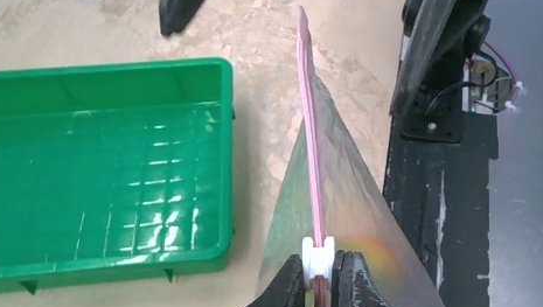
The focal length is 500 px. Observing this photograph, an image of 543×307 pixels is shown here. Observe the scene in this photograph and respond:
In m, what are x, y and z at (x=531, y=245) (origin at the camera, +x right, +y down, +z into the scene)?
(0.262, 0.093, 0.467)

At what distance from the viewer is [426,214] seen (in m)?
0.50

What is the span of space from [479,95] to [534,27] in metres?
0.17

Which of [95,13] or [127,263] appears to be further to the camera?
[95,13]

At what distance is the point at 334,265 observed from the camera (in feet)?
0.44

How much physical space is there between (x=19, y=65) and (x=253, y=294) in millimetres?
438

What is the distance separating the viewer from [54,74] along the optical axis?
59.1 cm

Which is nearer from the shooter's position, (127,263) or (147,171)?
(127,263)

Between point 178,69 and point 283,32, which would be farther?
point 283,32

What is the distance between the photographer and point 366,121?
0.59 m

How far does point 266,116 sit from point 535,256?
0.34 metres

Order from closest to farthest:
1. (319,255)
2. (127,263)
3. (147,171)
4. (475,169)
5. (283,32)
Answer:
(319,255) → (127,263) → (475,169) → (147,171) → (283,32)

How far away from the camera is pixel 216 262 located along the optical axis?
0.46 metres

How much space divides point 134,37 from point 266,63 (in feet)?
0.60

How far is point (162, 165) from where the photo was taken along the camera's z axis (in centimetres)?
57.6

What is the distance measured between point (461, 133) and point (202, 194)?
298 millimetres

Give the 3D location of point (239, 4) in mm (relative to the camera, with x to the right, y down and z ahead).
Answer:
(-41, -211, 737)

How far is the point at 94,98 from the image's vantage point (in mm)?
617

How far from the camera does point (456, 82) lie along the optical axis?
0.58 metres

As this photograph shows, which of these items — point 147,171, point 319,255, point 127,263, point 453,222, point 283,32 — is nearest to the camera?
point 319,255

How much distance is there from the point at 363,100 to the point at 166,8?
0.48m

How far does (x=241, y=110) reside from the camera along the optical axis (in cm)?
61.7

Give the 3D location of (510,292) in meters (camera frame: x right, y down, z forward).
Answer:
(0.227, 0.132, 0.442)
